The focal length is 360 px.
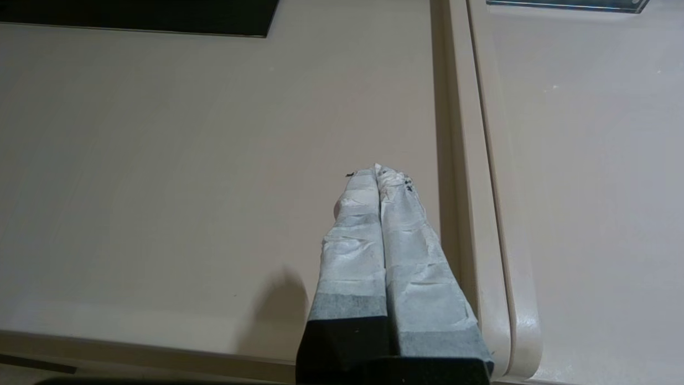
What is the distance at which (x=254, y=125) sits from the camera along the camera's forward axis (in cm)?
26.9

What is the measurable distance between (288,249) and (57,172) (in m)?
0.179

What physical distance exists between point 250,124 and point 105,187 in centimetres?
10.7

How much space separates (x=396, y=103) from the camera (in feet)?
0.904

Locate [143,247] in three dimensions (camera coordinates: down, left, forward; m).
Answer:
(0.033, 0.121, 0.216)

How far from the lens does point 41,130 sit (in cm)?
27.5

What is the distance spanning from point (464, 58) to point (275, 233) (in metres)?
0.197

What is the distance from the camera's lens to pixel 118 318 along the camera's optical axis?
192 millimetres

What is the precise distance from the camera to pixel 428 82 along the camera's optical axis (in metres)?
0.288

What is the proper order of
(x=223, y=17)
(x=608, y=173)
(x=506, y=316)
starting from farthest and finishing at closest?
(x=223, y=17) > (x=608, y=173) > (x=506, y=316)

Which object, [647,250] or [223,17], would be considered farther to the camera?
[223,17]

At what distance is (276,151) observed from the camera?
0.254 metres

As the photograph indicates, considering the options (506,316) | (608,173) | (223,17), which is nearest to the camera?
(506,316)

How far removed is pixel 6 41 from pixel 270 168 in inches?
12.12

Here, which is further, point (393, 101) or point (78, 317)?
point (393, 101)

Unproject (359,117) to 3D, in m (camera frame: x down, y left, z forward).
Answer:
(-0.056, -0.014, 0.269)

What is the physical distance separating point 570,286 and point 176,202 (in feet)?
0.807

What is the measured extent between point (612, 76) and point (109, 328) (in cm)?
41.1

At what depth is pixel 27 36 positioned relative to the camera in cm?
34.3

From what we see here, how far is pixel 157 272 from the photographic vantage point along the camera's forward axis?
20.6 centimetres

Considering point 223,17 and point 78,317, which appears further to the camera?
point 223,17

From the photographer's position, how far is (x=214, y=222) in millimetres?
224

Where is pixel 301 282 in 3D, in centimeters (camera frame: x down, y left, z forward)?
(5.1, 2.3, 20.1)
